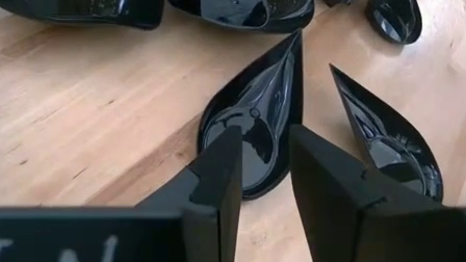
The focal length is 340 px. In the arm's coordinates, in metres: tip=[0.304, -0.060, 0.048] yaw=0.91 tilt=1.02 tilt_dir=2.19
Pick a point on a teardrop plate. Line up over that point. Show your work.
Teardrop plate: at (255, 103)
Where the gripper would land: (206, 191)
Gap right in the picture: about 0.017 m
Gap up in the picture: about 0.041 m
Picture right, in the arm's axes = (cos(yaw), sin(yaw)) = (cos(0.91), sin(0.91)) = (0.614, 0.790)
Picture up, in the arm's axes = (-sin(yaw), cos(yaw)) = (-0.790, 0.614)
Move = gap right * picture right + gap up * picture up = 0.017 * (0.614, 0.790) + 0.041 * (-0.790, 0.614) = (-0.022, 0.039) m
Target = tip + move = (0.304, -0.060) + (-0.022, 0.039) = (0.282, -0.021) m
Length of the move = sqrt((-0.022)^2 + 0.039^2) = 0.045 m
Lined up before the move (within 0.02 m)? 0.045 >= 0.02, so no
